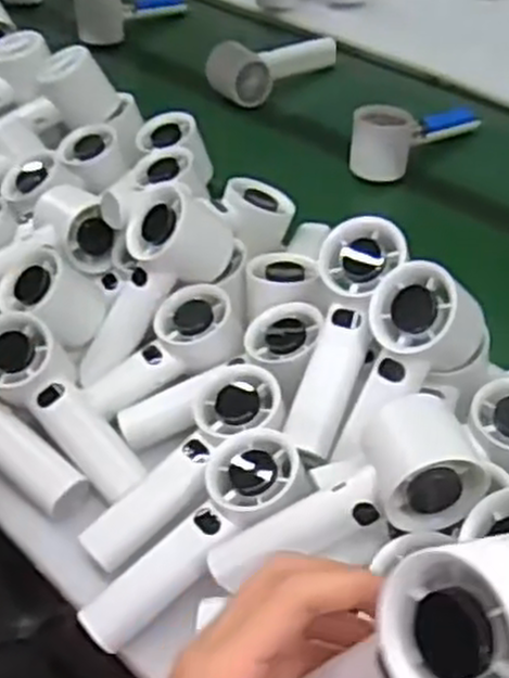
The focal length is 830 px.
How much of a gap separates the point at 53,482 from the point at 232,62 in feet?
1.97

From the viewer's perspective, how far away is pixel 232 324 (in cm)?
62.1

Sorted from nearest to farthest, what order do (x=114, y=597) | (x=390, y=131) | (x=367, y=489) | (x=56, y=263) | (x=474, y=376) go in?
(x=367, y=489) → (x=114, y=597) → (x=474, y=376) → (x=56, y=263) → (x=390, y=131)

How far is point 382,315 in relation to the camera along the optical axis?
20.17 inches

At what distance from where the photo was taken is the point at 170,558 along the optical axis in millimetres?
481

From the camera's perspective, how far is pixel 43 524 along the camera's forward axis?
551mm

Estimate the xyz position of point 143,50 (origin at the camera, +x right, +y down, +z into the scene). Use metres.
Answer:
(-0.144, -0.381, 1.203)

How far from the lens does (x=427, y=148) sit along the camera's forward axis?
2.783ft

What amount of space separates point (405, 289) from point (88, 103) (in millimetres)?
473

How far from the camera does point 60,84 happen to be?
2.796 feet

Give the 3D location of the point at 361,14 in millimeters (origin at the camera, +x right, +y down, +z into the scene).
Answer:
(147, -428, 1175)

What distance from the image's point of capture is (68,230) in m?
0.68

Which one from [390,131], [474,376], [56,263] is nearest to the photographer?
[474,376]

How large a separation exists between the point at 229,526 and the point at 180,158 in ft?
1.28

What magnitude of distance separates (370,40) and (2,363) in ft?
2.51

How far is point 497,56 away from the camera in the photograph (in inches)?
42.88

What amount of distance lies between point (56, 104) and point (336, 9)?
486mm

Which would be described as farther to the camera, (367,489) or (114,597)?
(114,597)

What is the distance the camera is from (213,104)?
3.264ft

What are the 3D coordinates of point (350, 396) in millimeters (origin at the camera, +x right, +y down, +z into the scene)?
(61, 37, 529)

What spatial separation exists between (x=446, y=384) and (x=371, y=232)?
110 millimetres

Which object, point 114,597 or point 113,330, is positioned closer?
point 114,597

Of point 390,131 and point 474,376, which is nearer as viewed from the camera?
point 474,376
